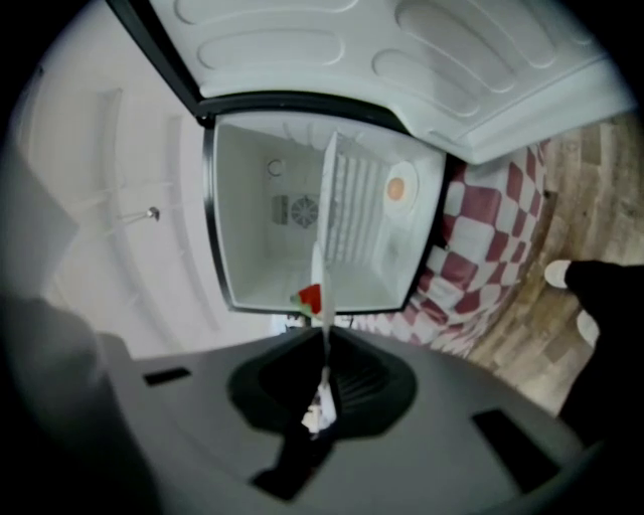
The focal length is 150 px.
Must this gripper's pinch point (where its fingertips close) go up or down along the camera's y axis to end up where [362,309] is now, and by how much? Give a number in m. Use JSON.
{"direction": "down", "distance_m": 0.080}

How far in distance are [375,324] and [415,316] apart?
242 millimetres

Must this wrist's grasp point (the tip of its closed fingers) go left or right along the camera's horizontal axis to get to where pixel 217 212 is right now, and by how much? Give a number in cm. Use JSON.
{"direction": "left", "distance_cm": 17.6}

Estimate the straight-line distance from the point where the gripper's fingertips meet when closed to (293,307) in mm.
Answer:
238

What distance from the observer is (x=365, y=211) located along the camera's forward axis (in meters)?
0.456

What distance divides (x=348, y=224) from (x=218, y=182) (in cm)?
36.5

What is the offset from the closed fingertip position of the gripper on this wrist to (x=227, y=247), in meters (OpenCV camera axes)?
(-0.179, -0.065, 0.157)

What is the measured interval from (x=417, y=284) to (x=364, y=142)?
34.4cm

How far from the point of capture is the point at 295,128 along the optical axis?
0.216 meters

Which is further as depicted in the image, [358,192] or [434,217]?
[358,192]

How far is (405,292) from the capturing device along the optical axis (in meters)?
0.348

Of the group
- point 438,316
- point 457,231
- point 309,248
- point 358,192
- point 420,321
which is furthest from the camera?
point 309,248

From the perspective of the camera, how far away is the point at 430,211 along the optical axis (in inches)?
10.60

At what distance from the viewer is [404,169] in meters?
0.321

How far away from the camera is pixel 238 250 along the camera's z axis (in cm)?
30.9

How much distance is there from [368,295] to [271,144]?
0.448m

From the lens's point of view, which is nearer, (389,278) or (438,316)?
(438,316)

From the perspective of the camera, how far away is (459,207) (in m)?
0.240

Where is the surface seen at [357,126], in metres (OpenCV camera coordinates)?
(0.052, -0.200, 0.193)

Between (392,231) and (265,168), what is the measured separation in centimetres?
39.9

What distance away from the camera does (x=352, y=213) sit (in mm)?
457

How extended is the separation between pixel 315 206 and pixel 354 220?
13.1cm

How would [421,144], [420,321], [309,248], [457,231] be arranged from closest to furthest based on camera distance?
1. [421,144]
2. [457,231]
3. [420,321]
4. [309,248]

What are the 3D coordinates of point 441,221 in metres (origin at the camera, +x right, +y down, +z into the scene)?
(0.253, -0.070, 0.278)

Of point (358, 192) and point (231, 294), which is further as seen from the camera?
point (358, 192)

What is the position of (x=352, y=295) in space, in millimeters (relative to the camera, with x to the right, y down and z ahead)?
(72, 106, 381)

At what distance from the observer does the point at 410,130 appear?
130 mm
